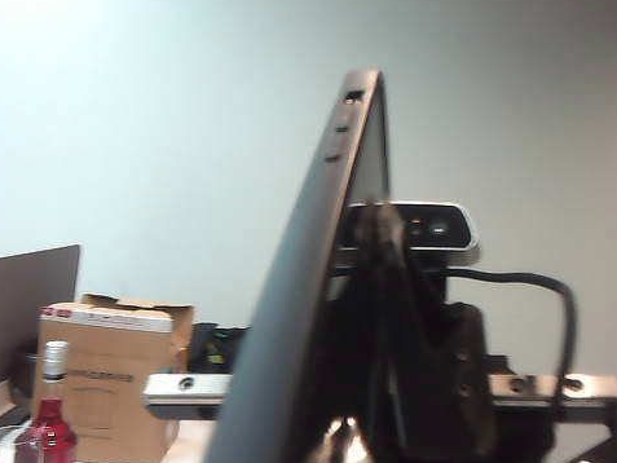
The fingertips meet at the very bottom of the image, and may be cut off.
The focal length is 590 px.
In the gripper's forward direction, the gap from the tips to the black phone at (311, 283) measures 0.012m.
